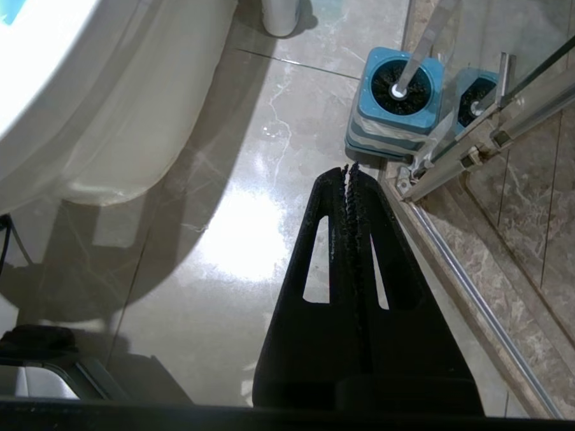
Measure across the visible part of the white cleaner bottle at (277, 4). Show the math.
True size ~ 5.9 cm
Edge pixels: (262, 4), (298, 4)
Size in pixels = 298 - 262 = 36 px
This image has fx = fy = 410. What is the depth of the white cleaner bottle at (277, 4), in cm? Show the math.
Depth = focal length * true size / size in pixels = 410 * 5.9 / 36 = 67.2 cm
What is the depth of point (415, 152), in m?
0.585
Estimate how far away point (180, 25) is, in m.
0.515
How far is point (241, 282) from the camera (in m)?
0.641
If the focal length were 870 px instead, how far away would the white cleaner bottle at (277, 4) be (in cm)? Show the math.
Depth = focal length * true size / size in pixels = 870 * 5.9 / 36 = 142.6 cm
